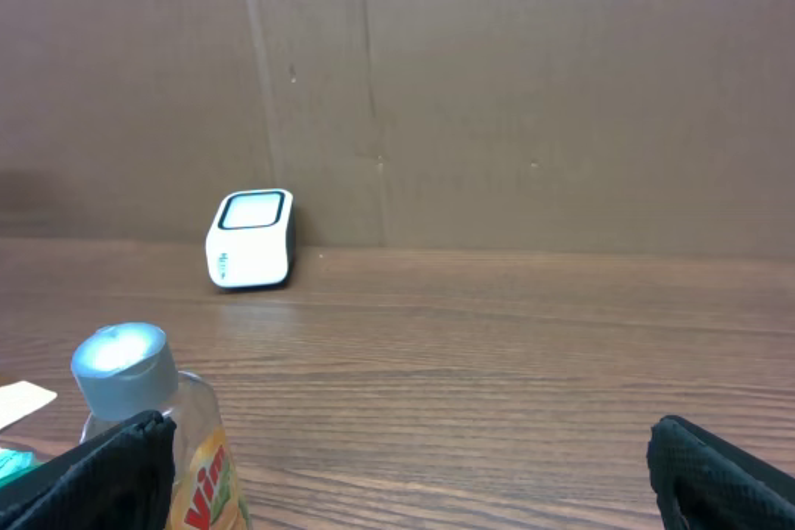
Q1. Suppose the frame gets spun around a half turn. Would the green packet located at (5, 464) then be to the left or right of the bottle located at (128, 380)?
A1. right

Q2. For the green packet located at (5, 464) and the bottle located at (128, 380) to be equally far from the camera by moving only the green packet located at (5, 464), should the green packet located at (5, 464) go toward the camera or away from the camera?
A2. toward the camera

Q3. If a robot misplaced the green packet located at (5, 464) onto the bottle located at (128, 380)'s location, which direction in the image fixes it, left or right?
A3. left

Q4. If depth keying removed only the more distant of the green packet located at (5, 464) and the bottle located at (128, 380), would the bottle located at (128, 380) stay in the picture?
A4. yes

